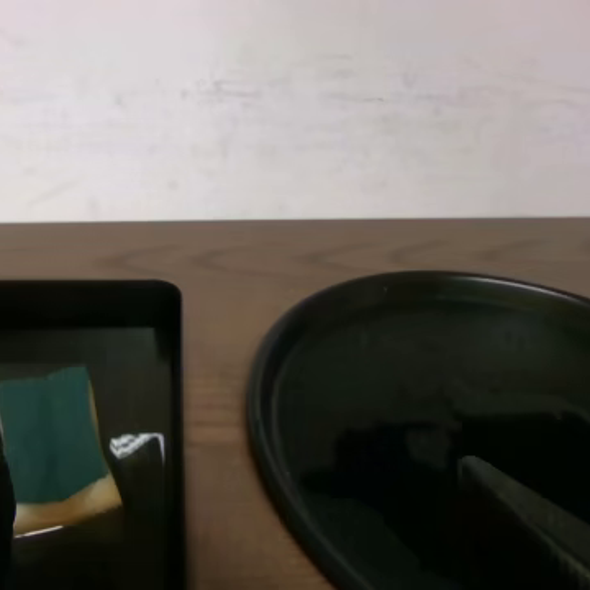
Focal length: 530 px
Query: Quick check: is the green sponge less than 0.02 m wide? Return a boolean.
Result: false
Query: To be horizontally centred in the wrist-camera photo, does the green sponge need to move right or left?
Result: right
